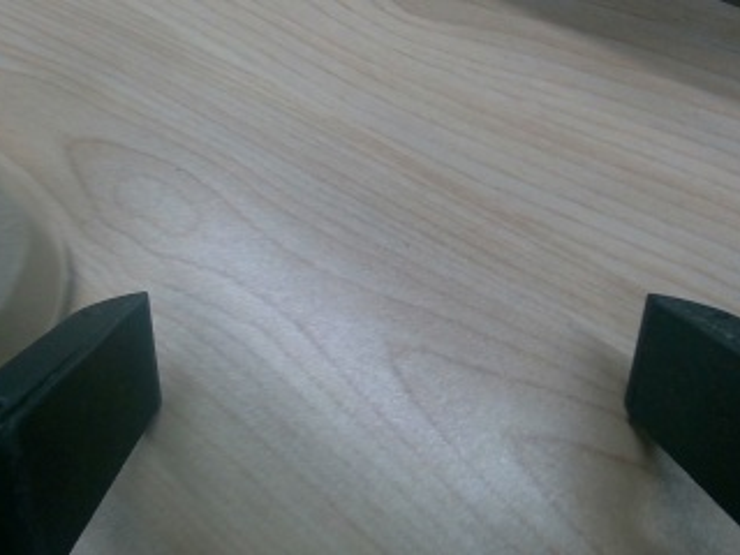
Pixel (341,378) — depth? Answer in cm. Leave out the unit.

12.7

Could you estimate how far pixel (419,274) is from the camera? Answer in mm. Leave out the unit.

139

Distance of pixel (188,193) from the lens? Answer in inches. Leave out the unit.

5.9

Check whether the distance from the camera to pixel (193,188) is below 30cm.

Yep.

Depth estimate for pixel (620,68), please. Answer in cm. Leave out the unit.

16.9

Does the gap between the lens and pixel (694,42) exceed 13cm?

Yep.

